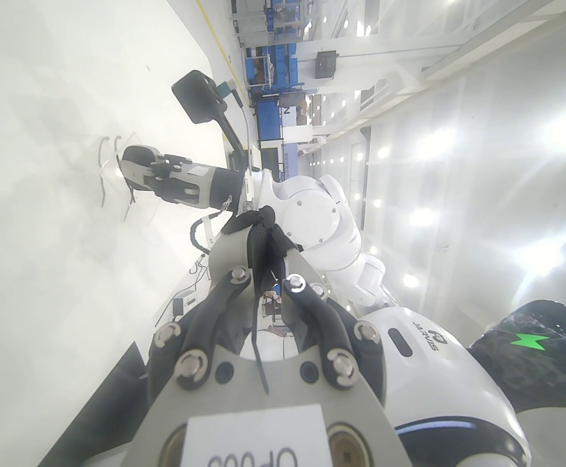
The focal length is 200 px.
The camera is separated from pixel (331, 228) by 10.2 inches.
Of pixel (453, 211) and pixel (161, 370), the one in front from the camera's view is pixel (161, 370).
In this photo, of pixel (365, 371) and pixel (396, 422), the one closer to the camera is pixel (365, 371).
The distance between the lens and pixel (392, 250) is 204.1 inches.
The 3D distance between pixel (396, 422) and pixel (330, 312) comes to 18.5 inches.
